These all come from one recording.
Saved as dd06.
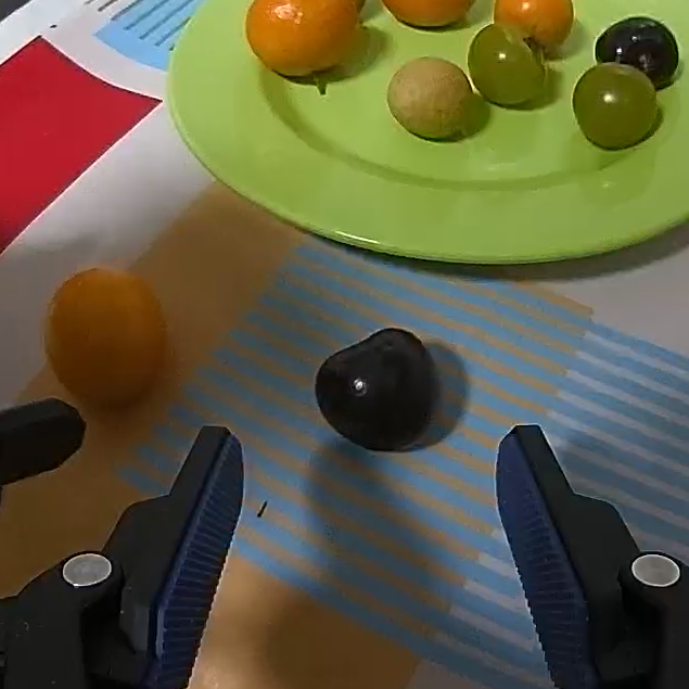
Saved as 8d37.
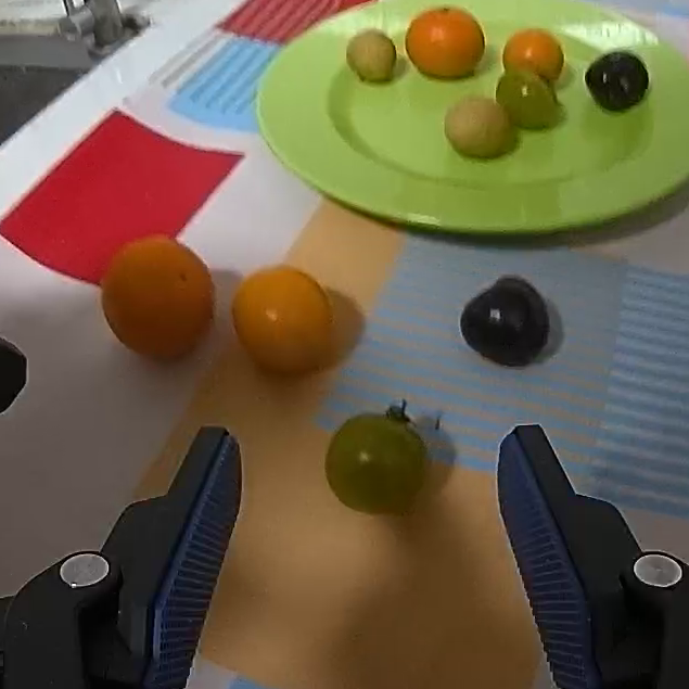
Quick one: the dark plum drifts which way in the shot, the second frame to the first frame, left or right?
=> left
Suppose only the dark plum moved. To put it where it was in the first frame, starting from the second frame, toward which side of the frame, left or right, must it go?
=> left
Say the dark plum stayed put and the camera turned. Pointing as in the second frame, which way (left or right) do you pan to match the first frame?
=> right
